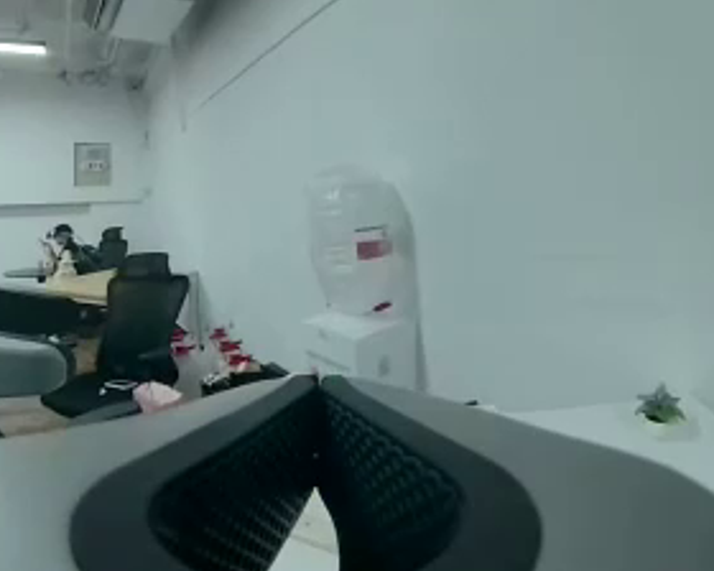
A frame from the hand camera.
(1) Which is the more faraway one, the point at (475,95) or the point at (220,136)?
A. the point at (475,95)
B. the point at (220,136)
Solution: B.
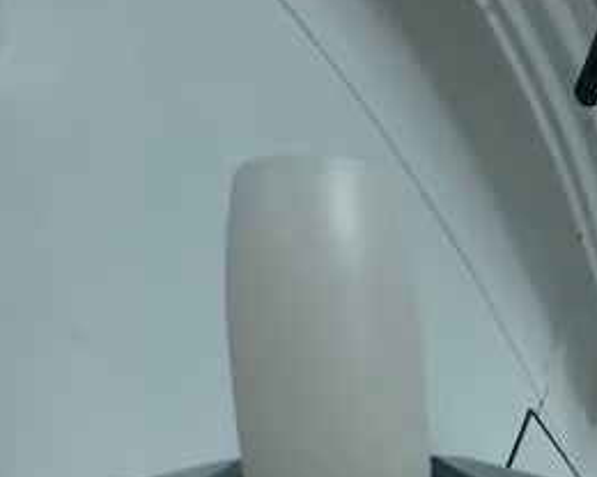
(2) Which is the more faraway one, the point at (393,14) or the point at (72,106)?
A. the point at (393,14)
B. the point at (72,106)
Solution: A.
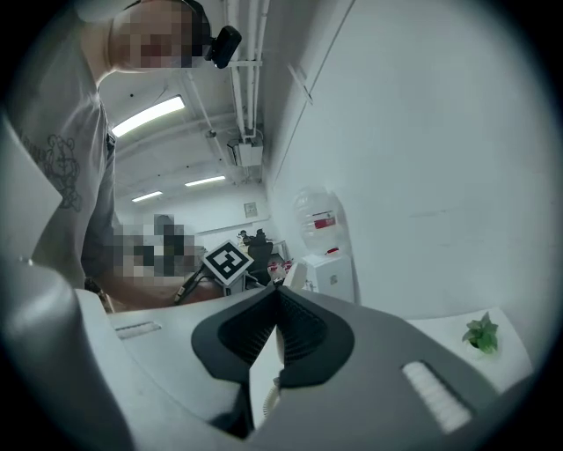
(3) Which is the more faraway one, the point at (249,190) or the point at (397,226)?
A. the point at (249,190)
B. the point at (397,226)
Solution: A.
